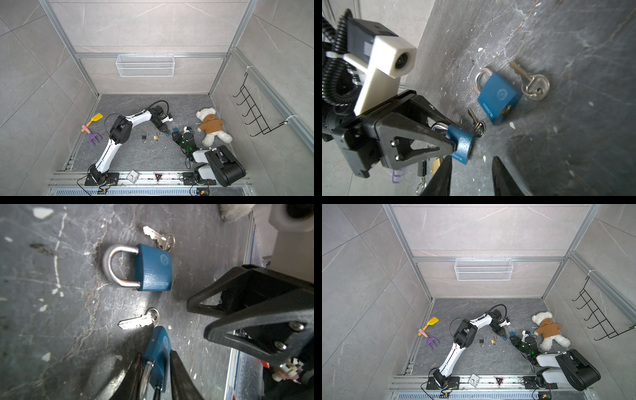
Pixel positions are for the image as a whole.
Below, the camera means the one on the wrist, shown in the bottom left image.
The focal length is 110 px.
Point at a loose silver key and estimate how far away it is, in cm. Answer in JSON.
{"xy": [139, 320], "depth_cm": 10.2}
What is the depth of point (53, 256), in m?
0.065
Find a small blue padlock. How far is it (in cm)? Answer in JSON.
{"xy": [157, 351], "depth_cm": 8.3}
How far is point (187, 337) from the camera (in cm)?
15.3
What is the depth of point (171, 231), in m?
0.130
